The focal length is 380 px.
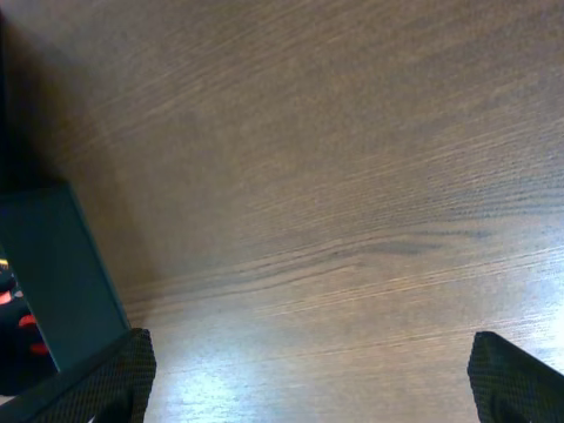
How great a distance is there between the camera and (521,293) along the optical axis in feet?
0.88

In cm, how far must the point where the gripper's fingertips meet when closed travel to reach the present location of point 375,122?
21.5

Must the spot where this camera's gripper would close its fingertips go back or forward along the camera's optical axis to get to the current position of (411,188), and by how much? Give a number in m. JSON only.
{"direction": "forward", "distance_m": 0.183}

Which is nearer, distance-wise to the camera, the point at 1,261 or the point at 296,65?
the point at 296,65

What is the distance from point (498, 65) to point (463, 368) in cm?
23.3

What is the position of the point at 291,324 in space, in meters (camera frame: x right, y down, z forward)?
(0.010, 0.103, 0.347)

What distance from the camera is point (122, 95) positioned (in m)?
0.35

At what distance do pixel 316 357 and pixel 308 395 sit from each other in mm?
45

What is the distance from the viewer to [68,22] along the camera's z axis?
13.59 inches

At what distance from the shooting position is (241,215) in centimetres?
33.5

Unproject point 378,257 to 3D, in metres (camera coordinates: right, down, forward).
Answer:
(0.078, 0.037, 0.301)

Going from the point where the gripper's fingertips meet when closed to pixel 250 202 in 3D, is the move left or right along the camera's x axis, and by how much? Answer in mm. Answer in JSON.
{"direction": "left", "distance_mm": 33}

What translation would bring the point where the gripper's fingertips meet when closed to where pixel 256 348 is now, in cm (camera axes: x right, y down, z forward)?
(-3.1, 9.7, 27.4)

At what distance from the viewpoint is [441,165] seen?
0.871 feet

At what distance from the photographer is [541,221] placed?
0.25 m

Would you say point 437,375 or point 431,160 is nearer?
point 431,160

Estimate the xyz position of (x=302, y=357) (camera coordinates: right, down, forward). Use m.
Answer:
(0.020, 0.136, 0.353)

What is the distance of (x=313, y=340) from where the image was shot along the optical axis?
0.34m

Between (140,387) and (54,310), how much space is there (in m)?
0.31

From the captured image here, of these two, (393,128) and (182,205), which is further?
(182,205)

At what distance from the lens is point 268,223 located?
1.075 feet

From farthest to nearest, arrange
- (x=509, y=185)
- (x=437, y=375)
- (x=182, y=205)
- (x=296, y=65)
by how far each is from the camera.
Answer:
(x=182, y=205) > (x=437, y=375) > (x=296, y=65) > (x=509, y=185)

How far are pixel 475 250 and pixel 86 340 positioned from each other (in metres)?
0.35

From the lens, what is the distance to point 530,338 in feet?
0.90

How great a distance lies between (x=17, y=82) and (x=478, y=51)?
1.346ft

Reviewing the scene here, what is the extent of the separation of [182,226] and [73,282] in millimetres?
117

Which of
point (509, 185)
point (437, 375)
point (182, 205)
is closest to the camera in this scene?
point (509, 185)
